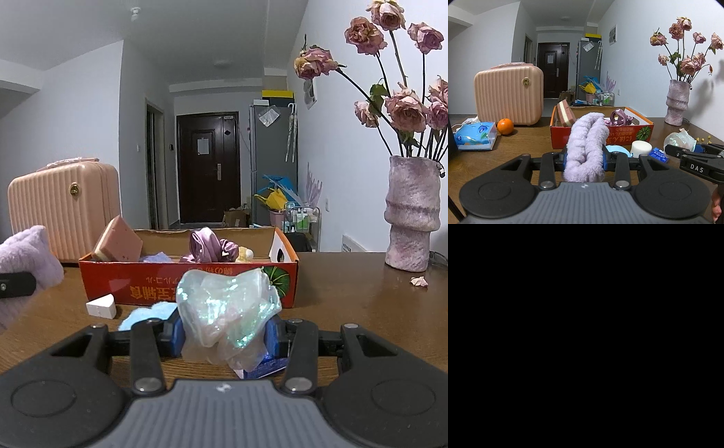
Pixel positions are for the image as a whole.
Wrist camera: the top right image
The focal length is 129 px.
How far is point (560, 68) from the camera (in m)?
4.527
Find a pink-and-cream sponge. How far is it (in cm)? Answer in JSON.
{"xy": [566, 113], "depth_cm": 35.2}
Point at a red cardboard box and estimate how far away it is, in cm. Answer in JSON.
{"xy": [623, 136], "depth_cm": 37.8}
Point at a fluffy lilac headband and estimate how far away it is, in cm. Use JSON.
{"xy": [587, 143], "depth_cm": 12.5}
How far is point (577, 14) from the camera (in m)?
2.831
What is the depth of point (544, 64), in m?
4.373
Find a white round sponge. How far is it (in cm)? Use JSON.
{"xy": [640, 147], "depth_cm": 32.5}
